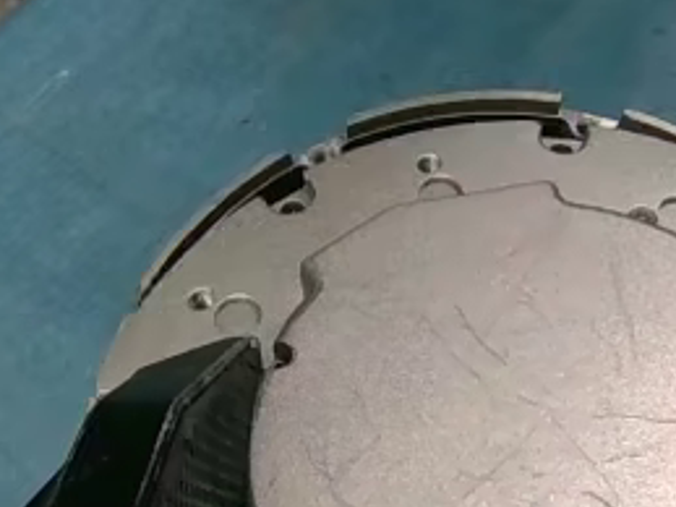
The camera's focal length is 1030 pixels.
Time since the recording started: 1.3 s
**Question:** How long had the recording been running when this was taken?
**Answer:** The recording had been running for 1.3 s.

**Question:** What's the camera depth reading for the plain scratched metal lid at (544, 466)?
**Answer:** Somewhere near 0.088 m.

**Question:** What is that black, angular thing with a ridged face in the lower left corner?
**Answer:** It looks like one of the gripper's fingers.

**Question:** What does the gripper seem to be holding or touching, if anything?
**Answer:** Seemingly the edge of a round metal part

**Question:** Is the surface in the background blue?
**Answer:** Yes, the background surface is blue.

